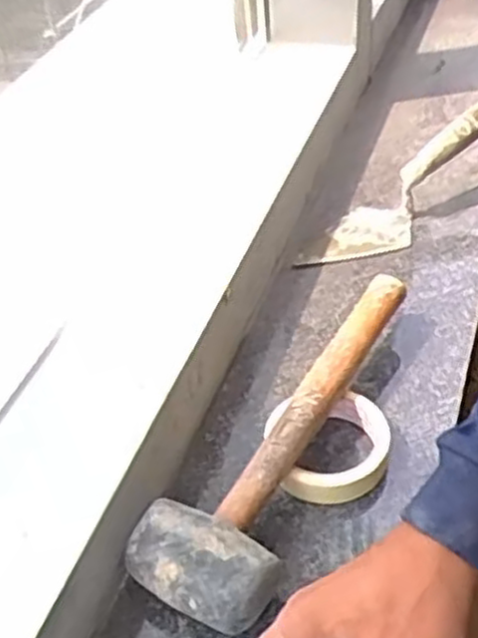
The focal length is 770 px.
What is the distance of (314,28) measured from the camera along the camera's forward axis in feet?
3.273

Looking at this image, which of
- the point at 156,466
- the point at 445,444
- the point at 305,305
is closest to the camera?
the point at 445,444

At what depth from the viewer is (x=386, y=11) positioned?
3.607 ft

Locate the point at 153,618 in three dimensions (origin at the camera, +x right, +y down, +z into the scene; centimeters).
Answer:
(-5.9, 20.5, 51.3)

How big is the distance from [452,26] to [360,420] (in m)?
0.781

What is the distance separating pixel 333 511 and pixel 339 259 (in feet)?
0.993

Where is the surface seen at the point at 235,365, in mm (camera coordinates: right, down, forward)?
(-3, 42, 682)

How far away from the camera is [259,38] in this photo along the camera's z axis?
980 mm

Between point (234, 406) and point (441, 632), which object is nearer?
point (441, 632)

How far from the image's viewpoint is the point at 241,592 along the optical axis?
46.1 centimetres

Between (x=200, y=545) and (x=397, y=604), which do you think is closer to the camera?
(x=397, y=604)

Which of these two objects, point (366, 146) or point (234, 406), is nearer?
point (234, 406)

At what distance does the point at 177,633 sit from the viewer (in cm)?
50.4

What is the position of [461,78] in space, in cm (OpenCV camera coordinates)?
(29.8, -32.0, 105.4)

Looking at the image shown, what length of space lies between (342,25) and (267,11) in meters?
0.103

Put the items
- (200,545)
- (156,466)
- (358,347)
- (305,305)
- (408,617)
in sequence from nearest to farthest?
(408,617) < (200,545) < (156,466) < (358,347) < (305,305)

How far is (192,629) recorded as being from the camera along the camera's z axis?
1.651ft

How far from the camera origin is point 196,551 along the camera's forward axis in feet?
1.567

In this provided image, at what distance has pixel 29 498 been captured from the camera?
52.9 centimetres

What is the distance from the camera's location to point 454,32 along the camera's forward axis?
1155 millimetres

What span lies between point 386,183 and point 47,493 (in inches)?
20.83

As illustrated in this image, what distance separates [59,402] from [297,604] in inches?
11.79

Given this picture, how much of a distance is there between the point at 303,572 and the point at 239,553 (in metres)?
0.075
